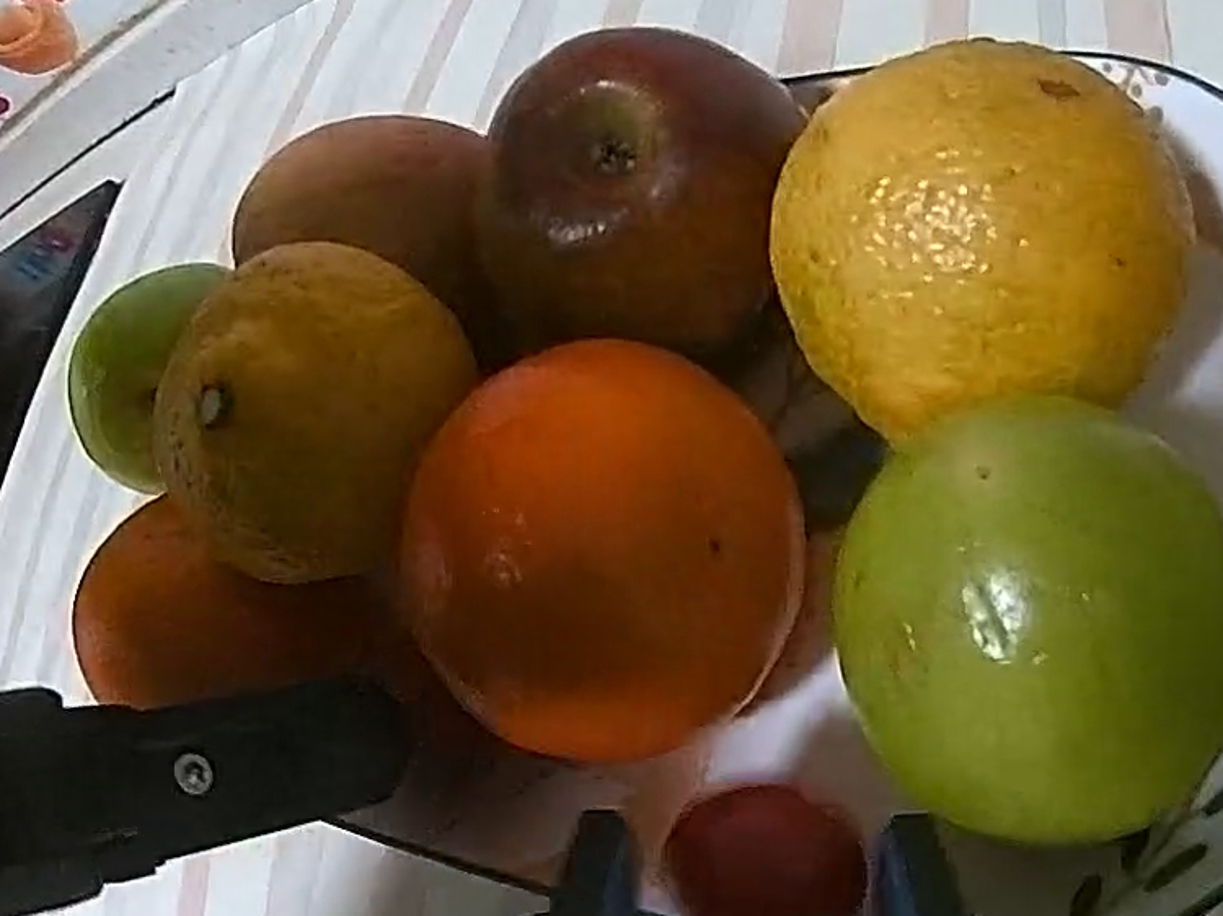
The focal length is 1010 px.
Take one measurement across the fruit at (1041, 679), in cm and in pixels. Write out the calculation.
Real size ≈ 5.0 cm
Edges: (1041, 396), (1041, 841)
Size in the image = 841 - 396 = 445 px
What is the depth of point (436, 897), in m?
0.196
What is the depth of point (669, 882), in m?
0.125
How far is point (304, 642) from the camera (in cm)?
17.6
